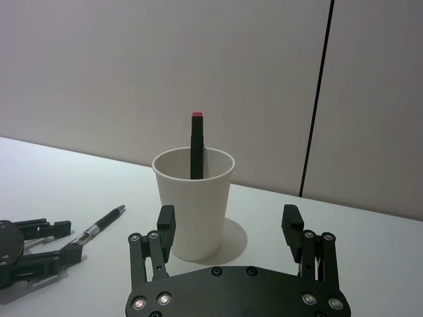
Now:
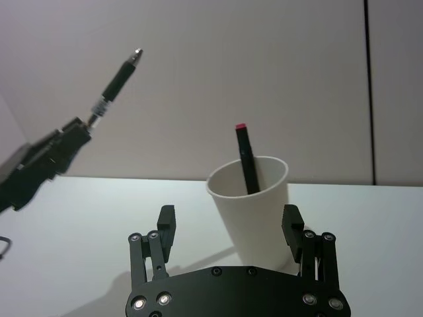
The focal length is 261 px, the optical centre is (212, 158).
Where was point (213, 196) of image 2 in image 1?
[157, 175]
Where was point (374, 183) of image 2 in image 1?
[300, 195]
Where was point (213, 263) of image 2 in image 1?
hidden
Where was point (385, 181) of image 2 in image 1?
[311, 195]
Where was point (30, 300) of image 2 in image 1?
out of view
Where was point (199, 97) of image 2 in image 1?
[158, 78]
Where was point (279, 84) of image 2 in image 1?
[239, 86]
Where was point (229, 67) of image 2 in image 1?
[195, 56]
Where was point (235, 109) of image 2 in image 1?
[192, 100]
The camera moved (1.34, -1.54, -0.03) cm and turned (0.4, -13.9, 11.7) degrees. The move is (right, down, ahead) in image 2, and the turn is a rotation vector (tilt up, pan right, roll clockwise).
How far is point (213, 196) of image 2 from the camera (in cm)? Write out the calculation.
Same point in image 1: (157, 175)
Lens distortion: small
Corrected for the turn = (157, 175) rotated by (-0.4, 13.9, -11.7) degrees = (225, 181)
Parallax in y = 181 - 196 = -15 px
Pixels from centre = 181 - 158 = 23 px
Depth = (focal length * move down - pixels from centre * move ahead) / parallax = (261 * (-1.54) - 23 * (-0.03)) / (-15) = (-401.94 - (-0.69)) / (-15) = -401.25 / (-15) = 26.8 cm
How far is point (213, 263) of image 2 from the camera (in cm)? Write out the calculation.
Same point in image 1: hidden, so can't triangulate
Estimated depth ≈ 32.5 cm
